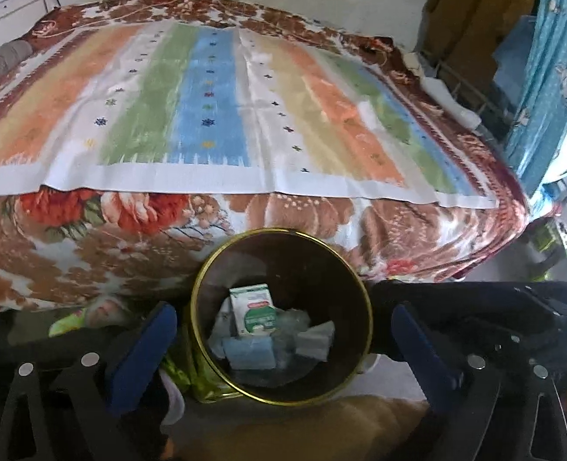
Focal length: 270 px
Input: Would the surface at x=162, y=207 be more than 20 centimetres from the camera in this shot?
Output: yes
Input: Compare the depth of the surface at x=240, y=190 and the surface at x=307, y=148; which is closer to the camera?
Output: surface at x=240, y=190
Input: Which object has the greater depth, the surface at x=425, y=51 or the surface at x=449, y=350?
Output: surface at x=425, y=51
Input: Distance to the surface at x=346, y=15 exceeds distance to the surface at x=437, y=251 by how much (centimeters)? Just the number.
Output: 50.7
